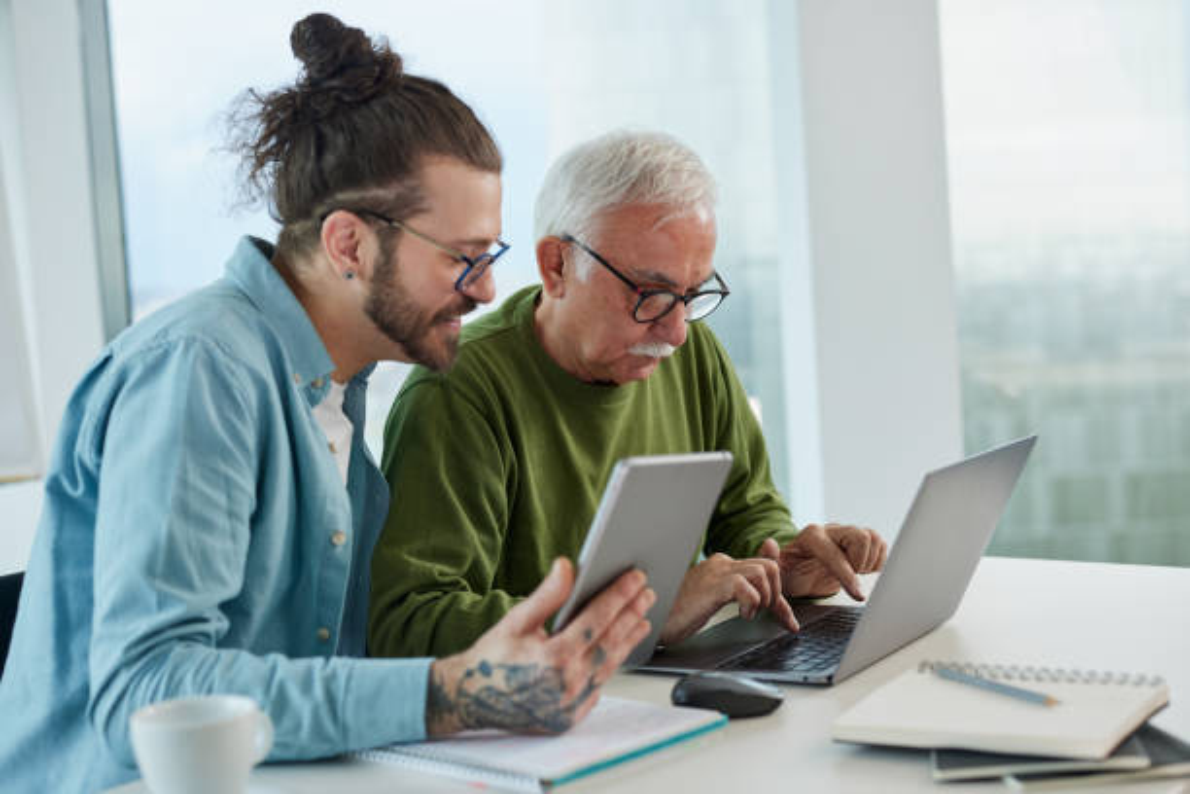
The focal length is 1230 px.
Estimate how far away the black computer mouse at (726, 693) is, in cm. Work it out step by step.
Edge pixels: (675, 683), (778, 708)
Physical span across the view ~ 10.3 cm
Span in the image = sqrt((778 - 675)**2 + (708 - 683)**2) = 106 px
Depth = focal length * physical span / span in the image = 1230 * 10.3 / 106 = 119.5 cm
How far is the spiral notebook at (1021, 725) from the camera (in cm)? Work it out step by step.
Edge pixels: (857, 702), (1151, 719)
Physical span across the view ~ 25.2 cm
Span in the image = sqrt((1151 - 857)**2 + (719 - 702)**2) = 294 px
Depth = focal length * physical span / span in the image = 1230 * 25.2 / 294 = 105.4 cm
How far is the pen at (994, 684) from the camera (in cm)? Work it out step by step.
Edge pixels: (930, 668), (1056, 704)
Physical span across the view ~ 11.7 cm
Span in the image = sqrt((1056 - 930)**2 + (704 - 668)**2) = 131 px
Depth = focal length * physical span / span in the image = 1230 * 11.7 / 131 = 109.9 cm
